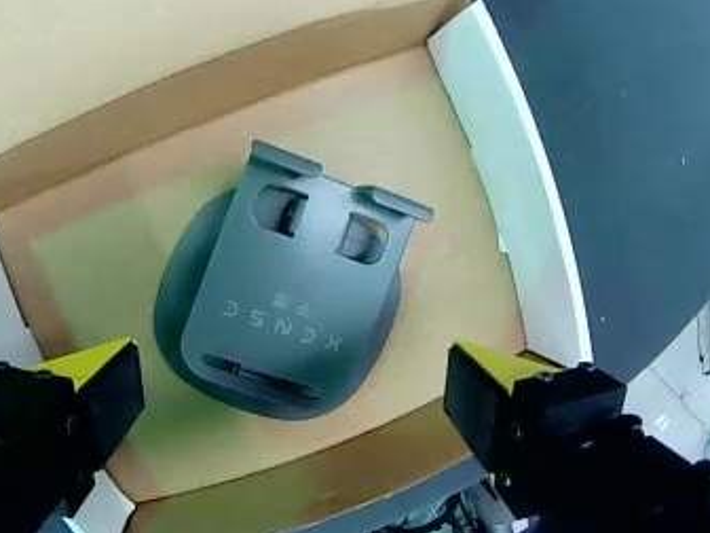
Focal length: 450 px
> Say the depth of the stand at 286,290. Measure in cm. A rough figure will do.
13 cm
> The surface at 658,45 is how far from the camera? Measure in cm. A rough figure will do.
18 cm
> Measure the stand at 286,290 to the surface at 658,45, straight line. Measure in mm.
234 mm
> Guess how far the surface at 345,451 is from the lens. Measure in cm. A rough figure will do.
17 cm
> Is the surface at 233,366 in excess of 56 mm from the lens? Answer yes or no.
yes
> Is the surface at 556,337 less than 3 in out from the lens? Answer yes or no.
no
